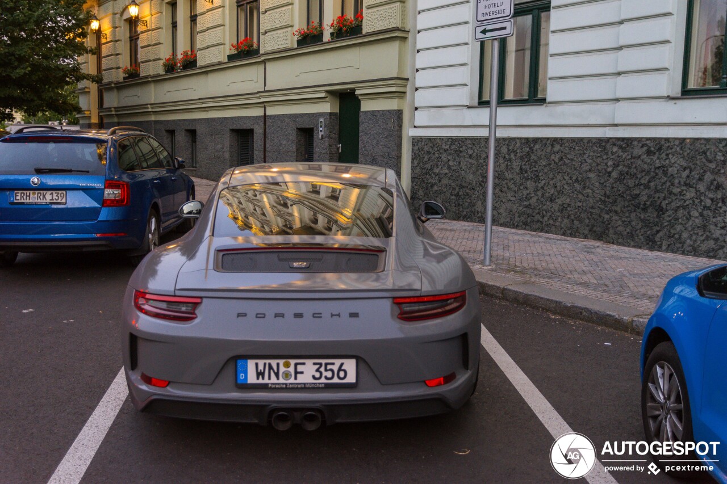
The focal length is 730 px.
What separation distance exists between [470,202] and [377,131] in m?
3.15

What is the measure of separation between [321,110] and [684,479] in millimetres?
14554

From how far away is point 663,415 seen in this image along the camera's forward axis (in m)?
3.47

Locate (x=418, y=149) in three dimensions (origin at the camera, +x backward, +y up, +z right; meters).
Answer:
(-14.28, 1.81, 1.09)

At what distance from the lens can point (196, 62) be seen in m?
23.1

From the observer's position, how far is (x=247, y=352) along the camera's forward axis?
10.9ft

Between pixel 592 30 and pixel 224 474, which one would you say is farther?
pixel 592 30

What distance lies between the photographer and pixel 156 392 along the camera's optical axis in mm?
3465

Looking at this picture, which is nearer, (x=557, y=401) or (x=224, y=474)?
(x=224, y=474)

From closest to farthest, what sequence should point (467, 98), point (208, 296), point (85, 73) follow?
point (208, 296), point (467, 98), point (85, 73)

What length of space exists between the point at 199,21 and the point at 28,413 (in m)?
20.3

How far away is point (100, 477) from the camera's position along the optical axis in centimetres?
339

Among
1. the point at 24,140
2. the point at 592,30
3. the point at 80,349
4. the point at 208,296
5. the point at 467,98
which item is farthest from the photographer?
the point at 467,98

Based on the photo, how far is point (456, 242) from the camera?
10570 mm

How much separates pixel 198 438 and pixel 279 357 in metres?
0.89

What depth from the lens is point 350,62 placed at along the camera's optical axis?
15992mm

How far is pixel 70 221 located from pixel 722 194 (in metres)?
7.75

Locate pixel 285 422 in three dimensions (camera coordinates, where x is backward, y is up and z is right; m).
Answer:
(-3.38, -0.84, -0.36)

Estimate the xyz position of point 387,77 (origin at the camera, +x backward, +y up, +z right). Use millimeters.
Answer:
(-14820, 3349, 491)

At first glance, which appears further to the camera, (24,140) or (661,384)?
(24,140)

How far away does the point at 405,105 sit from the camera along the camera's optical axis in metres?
14.8

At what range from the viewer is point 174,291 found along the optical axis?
3475mm

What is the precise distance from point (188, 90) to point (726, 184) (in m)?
17.9
